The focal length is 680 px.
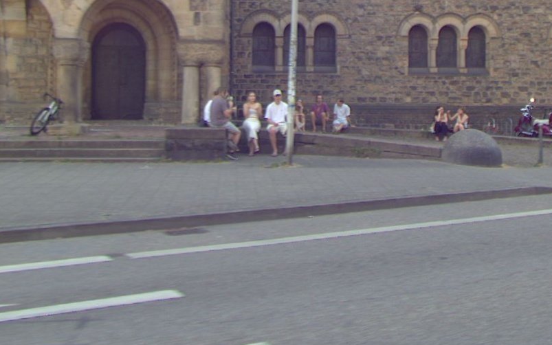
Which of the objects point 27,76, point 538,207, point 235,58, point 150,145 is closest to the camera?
point 538,207

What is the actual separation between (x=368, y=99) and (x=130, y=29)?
26.5ft

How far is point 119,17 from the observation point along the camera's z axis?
21199 millimetres

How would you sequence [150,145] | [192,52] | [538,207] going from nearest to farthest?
[538,207]
[150,145]
[192,52]

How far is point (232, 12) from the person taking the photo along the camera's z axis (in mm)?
22088

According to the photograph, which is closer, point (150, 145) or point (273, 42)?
point (150, 145)

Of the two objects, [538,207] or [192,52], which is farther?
[192,52]

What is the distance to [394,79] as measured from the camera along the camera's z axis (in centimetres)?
2266

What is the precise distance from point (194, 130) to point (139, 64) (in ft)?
28.2

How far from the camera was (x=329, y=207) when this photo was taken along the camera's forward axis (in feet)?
31.4

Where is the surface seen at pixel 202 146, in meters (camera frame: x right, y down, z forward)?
(-1.47, -0.52, 13.75)

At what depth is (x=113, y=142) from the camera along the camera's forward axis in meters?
14.1

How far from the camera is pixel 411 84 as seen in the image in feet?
74.6

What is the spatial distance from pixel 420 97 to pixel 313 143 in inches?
332

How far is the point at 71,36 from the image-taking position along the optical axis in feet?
49.2

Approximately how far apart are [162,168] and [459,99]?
13705 mm

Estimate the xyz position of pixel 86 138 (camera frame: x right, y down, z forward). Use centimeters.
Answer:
(-390, -69, 1419)

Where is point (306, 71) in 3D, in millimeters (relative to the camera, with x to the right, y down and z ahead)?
(1012, -3256, 22533)

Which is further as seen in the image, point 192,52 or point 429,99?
point 429,99

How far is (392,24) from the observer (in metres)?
22.5

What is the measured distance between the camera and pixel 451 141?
1451 centimetres

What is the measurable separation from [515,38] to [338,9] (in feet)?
20.6

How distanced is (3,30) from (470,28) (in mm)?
15221
